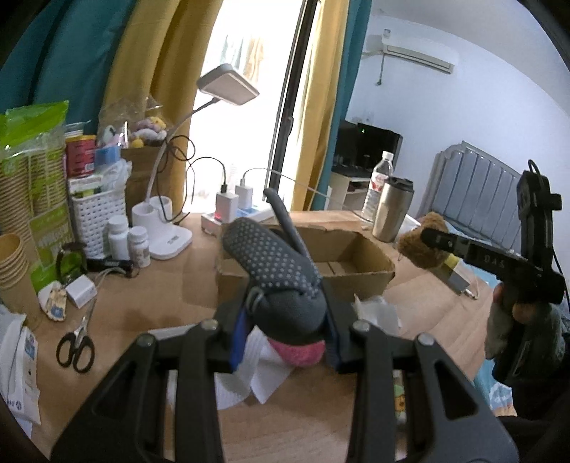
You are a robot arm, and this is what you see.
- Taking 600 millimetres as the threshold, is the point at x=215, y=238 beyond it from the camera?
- nope
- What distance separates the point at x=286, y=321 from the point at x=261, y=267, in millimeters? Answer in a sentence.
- The point at x=286, y=321 and the point at x=261, y=267 are 27 millimetres apart.
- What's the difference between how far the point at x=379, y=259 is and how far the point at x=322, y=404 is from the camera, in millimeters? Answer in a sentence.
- Measured from the camera, the point at x=379, y=259 sits behind the point at x=322, y=404 by 176 millimetres.
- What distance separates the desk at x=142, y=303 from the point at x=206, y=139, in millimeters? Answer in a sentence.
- Going straight from the desk at x=142, y=303 to the point at x=206, y=139 covers 1692 millimetres.
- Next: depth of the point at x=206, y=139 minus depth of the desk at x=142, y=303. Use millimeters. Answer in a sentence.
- Compared with the desk at x=142, y=303, the point at x=206, y=139 is farther from the lens by 1392 millimetres.
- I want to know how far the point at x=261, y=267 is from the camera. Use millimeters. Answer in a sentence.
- From the viewpoint of this photo, the point at x=261, y=267 is 96 millimetres away.
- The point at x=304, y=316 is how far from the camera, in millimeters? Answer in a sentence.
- The depth of the point at x=304, y=316 is 87 millimetres.
